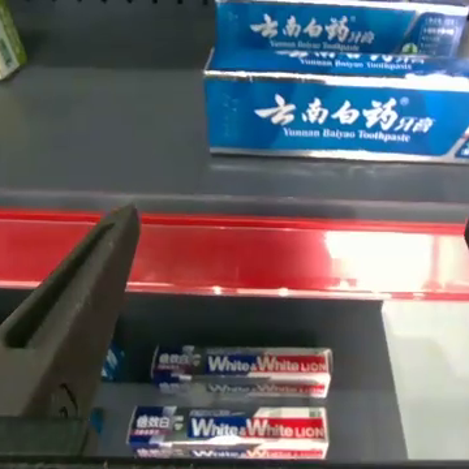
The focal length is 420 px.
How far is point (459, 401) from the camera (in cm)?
112.2
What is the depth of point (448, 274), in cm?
21.6
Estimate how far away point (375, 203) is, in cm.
20.5
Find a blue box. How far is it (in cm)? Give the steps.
Position in the image: (319, 104)
Edge pixels: (385, 159), (389, 55)
Apparent size = sqrt((389 - 385)**2 + (159 - 55)**2) = 104 px
Real size ~ 5.3 cm
Depth = focal length * real size / apparent size = 420 * 5.3 / 104 = 21.4 cm
